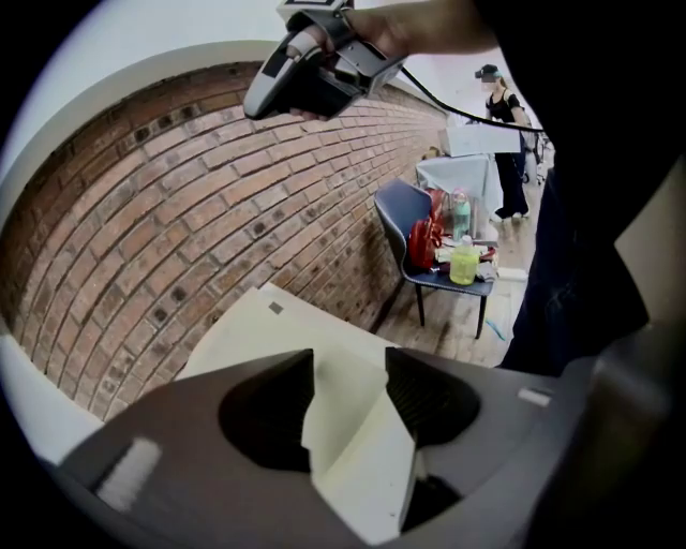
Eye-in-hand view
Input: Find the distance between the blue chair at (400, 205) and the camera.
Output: 0.676 meters
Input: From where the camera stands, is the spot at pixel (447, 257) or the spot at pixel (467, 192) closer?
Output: The spot at pixel (447, 257)
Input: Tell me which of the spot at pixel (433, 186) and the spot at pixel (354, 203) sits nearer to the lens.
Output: The spot at pixel (354, 203)
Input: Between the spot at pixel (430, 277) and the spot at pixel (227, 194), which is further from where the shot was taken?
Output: The spot at pixel (430, 277)
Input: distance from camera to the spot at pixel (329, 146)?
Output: 0.570 meters
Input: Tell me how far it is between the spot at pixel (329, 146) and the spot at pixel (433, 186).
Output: 1.023 meters
